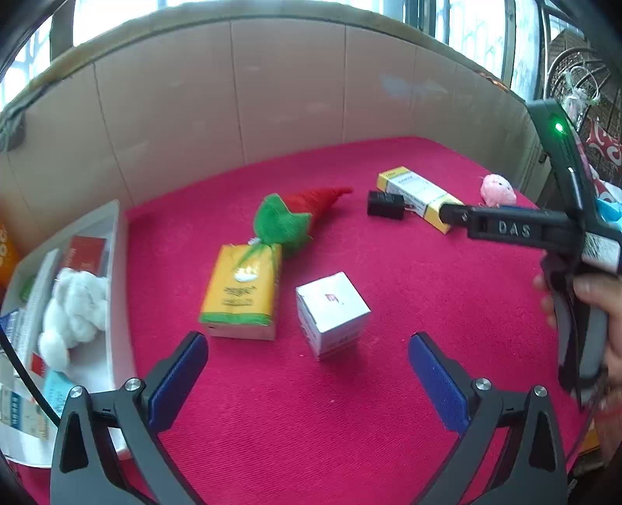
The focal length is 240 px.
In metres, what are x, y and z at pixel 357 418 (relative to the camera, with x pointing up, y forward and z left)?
(-0.100, 0.129, -0.032)

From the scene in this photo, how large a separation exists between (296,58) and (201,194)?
0.26m

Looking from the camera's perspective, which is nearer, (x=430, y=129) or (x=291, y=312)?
(x=291, y=312)

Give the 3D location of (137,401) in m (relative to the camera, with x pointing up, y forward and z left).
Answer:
(-0.046, 0.054, 0.056)

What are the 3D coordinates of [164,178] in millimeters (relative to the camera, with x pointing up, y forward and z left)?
(130, 303, 220)

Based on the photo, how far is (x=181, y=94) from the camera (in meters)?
0.23

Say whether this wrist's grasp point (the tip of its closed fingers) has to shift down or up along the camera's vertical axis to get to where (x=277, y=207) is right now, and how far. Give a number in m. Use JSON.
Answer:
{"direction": "up", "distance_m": 0.081}

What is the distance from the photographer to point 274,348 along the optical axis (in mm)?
164

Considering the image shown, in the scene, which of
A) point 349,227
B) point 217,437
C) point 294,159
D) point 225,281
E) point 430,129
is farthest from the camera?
point 430,129

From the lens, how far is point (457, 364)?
0.07 meters

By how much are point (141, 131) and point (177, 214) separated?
0.14m

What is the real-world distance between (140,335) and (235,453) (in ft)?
0.42

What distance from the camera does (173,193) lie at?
316 mm

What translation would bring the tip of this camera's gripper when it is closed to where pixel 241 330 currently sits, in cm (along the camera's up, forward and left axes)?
(-1.1, 2.5, 4.5)

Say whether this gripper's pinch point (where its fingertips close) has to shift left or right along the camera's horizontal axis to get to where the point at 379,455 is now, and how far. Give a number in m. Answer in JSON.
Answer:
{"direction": "right", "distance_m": 0.045}

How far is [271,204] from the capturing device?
19.4 cm

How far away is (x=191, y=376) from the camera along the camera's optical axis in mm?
86

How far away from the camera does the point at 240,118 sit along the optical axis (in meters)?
0.30

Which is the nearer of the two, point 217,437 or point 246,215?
point 217,437

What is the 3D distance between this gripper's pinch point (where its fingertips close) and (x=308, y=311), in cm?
0.8

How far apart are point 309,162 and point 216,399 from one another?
349 millimetres

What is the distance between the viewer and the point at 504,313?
0.17 m

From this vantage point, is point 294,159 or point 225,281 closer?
point 225,281

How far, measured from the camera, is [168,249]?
0.767 feet

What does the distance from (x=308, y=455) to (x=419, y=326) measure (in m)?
0.13

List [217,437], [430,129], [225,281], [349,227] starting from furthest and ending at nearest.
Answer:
[430,129] → [349,227] → [225,281] → [217,437]

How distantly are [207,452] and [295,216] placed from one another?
192mm
